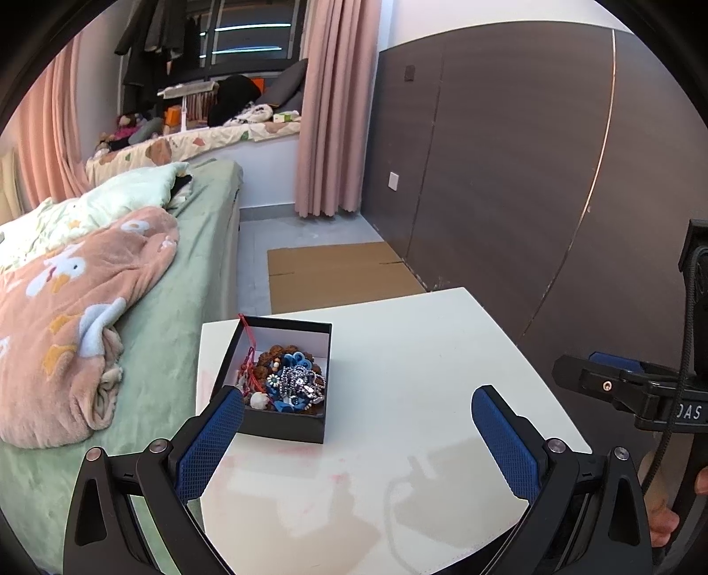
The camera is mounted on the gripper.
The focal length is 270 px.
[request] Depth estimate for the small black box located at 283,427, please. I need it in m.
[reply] 0.221
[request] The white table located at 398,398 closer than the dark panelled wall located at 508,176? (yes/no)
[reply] yes
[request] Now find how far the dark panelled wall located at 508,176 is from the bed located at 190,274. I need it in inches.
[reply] 34.1
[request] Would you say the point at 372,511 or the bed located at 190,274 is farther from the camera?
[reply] bed located at 190,274
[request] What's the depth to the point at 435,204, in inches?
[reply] 40.9
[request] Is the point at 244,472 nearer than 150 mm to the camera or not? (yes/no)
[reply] no
